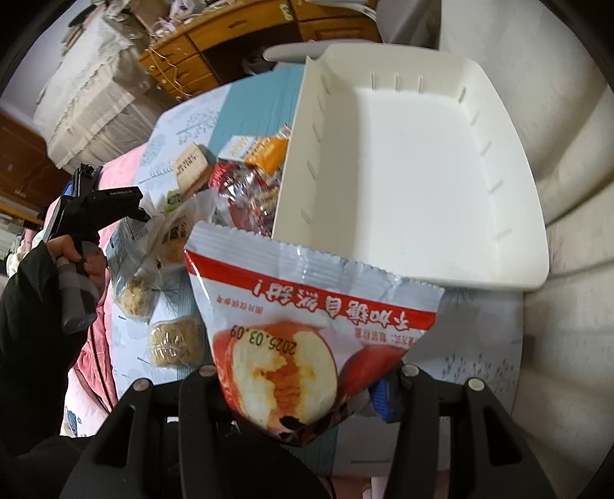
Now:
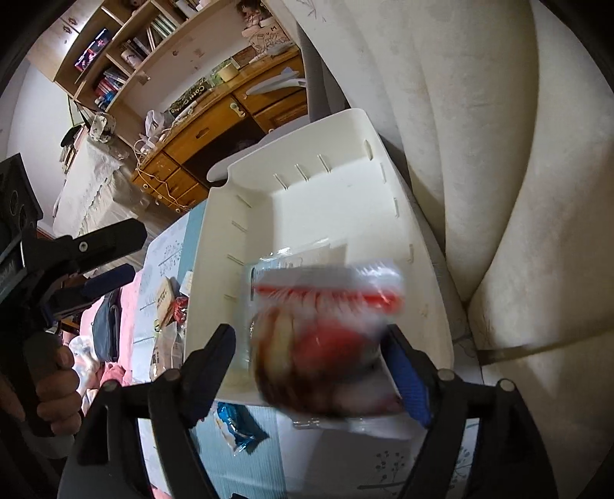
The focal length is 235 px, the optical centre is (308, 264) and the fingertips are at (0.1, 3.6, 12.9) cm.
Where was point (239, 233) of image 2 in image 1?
[319, 111]
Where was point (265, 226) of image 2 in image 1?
[348, 115]
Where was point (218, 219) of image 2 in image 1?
[310, 87]
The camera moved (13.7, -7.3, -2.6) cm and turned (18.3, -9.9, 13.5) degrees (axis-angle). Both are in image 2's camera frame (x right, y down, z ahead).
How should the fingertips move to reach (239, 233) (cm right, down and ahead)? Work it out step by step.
In image 1: (319, 111)
Lens distortion: noticeable, but triangulation still works here
Without the rotation = (319, 111) rotated by (-18.3, 9.9, -13.5) degrees = (332, 198)
Shift in x = 332 - 239 = 93 px
Pixels from centre = 332 - 308 = 24 px
Depth = (focal length × move right - pixels from centre × move ahead) / shift = (235 × 13.7 - 24 × (-2.6)) / 93 = (3219.5 - (-62.4)) / 93 = 3281.9 / 93 = 35.3 cm
Right of the camera ≈ -10.7 cm
Down from the camera ≈ -4.8 cm
From the fingertips = (right, down, depth) - fingertips = (-10.7, -4.8, 35.3) - (0.1, 3.6, 12.9) = (-10.8, -8.4, 22.4) cm
If I closed now, would that point be between the fingertips? no
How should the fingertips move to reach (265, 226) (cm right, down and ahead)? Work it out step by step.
In image 1: (348, 115)
Lens distortion: noticeable, but triangulation still works here
Without the rotation = (348, 115) rotated by (-18.3, 9.9, -13.5) degrees = (358, 193)
Shift in x = 358 - 265 = 93 px
Pixels from centre = 358 - 308 = 50 px
Depth = (focal length × move right - pixels from centre × move ahead) / shift = (235 × 13.7 - 50 × (-2.6)) / 93 = (3219.5 - (-130)) / 93 = 3349.5 / 93 = 36.0 cm
Right of the camera = (x - centre x) × depth / focal length = (265 - 308) × 36.0 / 235 = -6.6 cm
Down from the camera = (y - centre y) × depth / focal length = (226 - 264) × 36.0 / 235 = -5.8 cm
From the fingertips = (right, down, depth) - fingertips = (-6.6, -5.8, 36.0) - (0.1, 3.6, 12.9) = (-6.7, -9.4, 23.1) cm
If I closed now, would that point be between the fingertips? no
